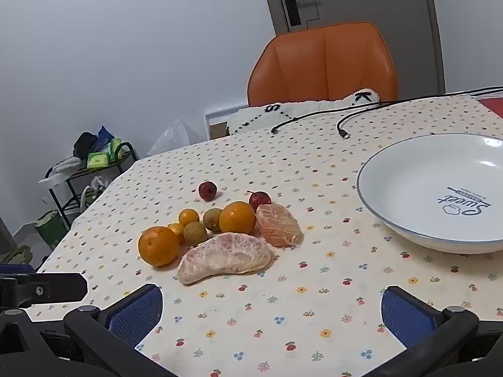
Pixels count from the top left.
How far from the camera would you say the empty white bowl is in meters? It's roughly 0.319 meters from the lens.
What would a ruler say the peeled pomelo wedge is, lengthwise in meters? Approximately 0.089 meters.
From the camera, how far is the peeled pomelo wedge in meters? I'd say 0.314 meters.
